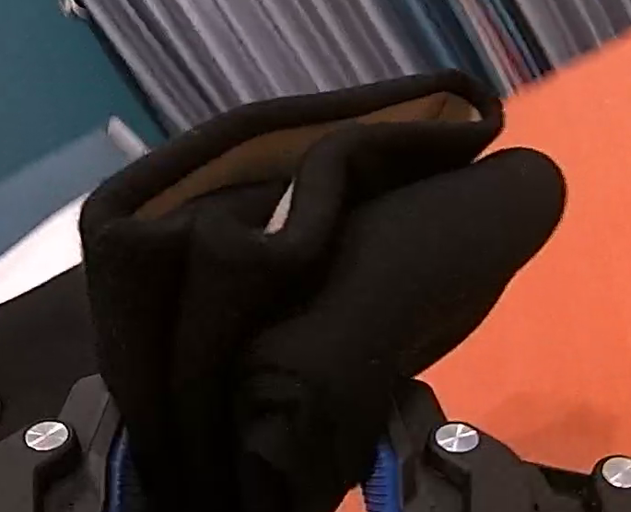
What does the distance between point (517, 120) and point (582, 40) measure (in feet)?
2.302

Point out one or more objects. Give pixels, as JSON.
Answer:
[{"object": "pants", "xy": [304, 246]}]

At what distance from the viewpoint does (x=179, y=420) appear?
89 mm

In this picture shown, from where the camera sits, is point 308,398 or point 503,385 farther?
point 503,385

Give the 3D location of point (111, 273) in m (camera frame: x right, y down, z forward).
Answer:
(-0.028, 0.003, 0.076)

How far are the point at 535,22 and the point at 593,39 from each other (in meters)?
0.213

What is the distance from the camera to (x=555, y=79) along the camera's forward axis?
133.6 centimetres

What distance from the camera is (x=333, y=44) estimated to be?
202.6cm

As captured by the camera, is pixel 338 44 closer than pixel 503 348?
No

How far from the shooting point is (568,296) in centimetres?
61.9

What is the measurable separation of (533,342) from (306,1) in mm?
1755

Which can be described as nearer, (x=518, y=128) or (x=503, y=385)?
(x=503, y=385)

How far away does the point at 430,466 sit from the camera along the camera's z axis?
87 mm

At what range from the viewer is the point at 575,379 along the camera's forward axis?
502mm

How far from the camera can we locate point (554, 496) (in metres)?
0.080

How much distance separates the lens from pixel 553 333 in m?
0.584

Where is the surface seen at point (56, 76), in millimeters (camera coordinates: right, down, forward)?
(-1112, -757, 2170)

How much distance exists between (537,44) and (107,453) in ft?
6.466
